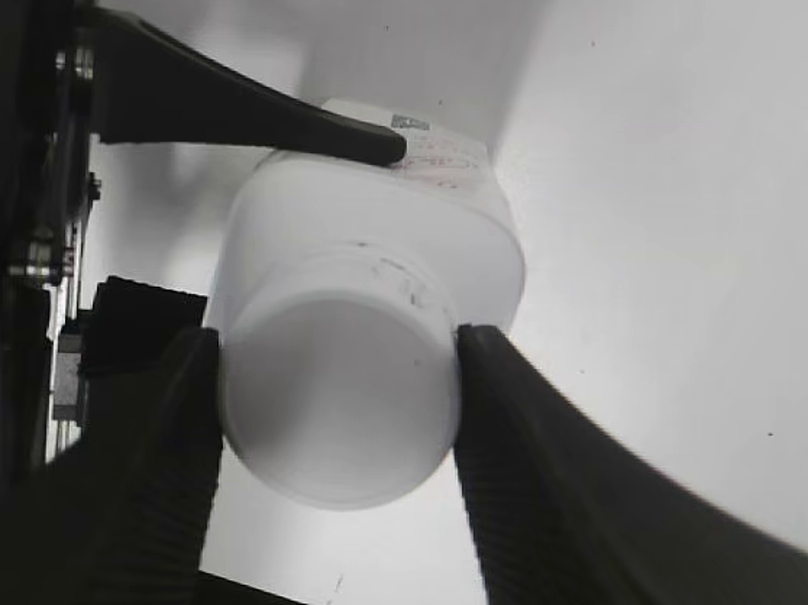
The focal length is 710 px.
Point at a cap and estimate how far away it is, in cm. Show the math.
Location: (338, 397)
Edges: (339, 246), (339, 508)
Apparent size = 508 - 246 = 262 px
Actual size ≈ 4.0 cm
Distance = focal length · actual size / apparent size = 710 · 4.0 / 262 = 10.8 cm
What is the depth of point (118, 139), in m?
0.138
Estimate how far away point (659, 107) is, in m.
0.204
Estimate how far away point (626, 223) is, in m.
0.218
